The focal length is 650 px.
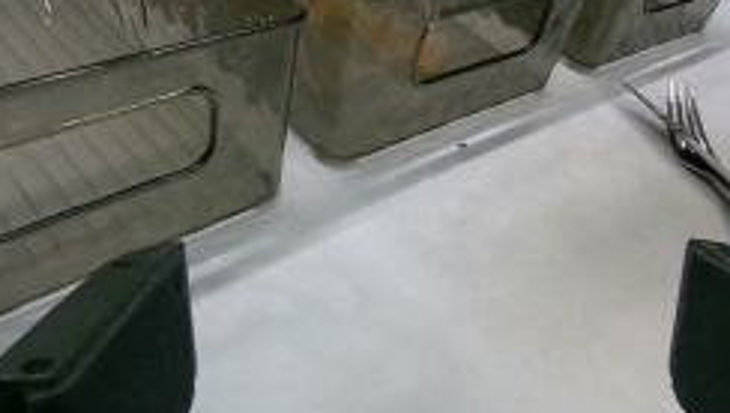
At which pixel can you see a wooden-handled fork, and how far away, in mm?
(710, 163), 317 mm

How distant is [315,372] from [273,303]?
0.029 meters

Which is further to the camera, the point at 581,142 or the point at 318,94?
the point at 581,142

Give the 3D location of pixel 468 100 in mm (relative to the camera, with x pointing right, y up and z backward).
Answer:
(48, 49, -302)

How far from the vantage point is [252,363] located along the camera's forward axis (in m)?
0.196

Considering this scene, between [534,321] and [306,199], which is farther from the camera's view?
[306,199]

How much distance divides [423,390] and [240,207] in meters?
0.093

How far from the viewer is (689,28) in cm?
42.8

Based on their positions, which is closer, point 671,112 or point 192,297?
point 192,297

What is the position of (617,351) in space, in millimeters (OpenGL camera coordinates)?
(89, -51, -223)

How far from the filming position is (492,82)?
0.307 meters

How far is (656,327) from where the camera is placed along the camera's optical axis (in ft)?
0.770

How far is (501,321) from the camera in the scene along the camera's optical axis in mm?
224

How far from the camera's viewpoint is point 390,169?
27.7cm

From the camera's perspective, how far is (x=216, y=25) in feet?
0.803

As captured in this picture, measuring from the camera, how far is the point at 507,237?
0.257 meters

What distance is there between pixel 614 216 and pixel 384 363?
13.5 cm

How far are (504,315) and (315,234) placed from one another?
0.243 ft
